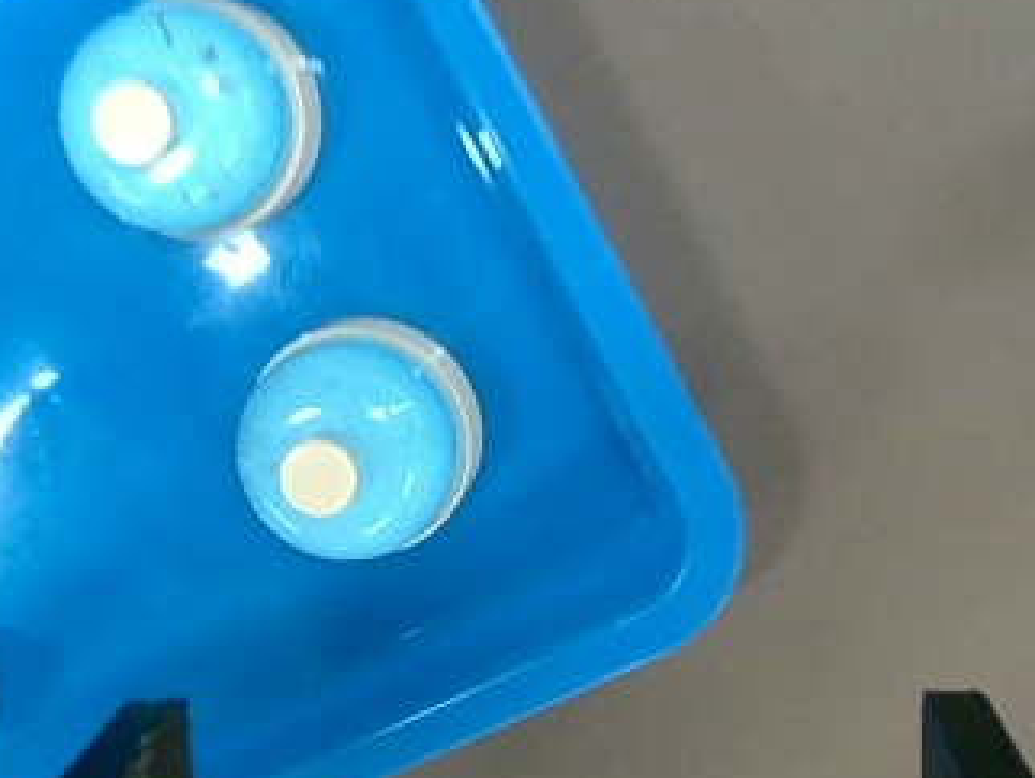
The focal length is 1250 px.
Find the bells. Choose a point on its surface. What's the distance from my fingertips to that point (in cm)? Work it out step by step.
Where the fingertips would meet: at (555, 718), depth ~ 16.4 cm
Bells: at (355, 442), depth ~ 31.3 cm
Forward = object depth - fingertip depth = 31.3 - 16.4 = 14.9 cm
Right of the fingertips ~ -6.0 cm
Down from the fingertips ~ -1.5 cm
Distance = sqrt(forward**2 + right**2 + down**2) = sqrt(14.9**2 + (-6.0)**2 + (-1.5)**2) = 16.1 cm
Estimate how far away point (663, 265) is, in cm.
33.9
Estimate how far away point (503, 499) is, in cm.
35.1
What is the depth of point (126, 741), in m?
0.134
